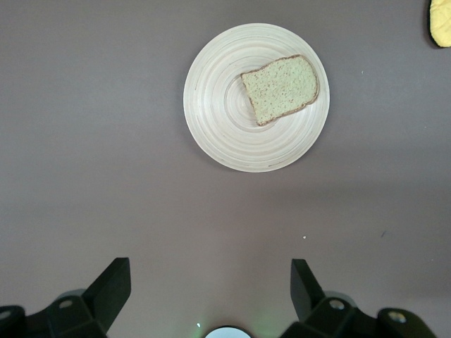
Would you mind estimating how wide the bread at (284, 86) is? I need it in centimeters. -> That'd be about 14.2 cm.
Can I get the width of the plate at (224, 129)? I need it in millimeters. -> Best guess: 304 mm.
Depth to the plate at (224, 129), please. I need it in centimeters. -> It's roughly 60.6 cm from the lens.
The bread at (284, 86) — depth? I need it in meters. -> Its depth is about 0.563 m.
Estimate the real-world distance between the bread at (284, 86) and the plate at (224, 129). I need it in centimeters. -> I get 15.6 cm.
